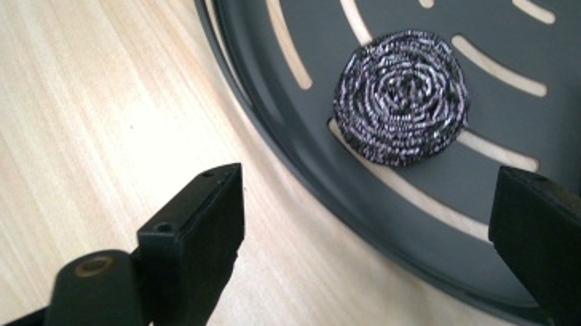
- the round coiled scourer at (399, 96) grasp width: 5.6 cm
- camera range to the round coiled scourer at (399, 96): 14.4 cm
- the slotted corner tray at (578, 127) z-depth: 17.9 cm
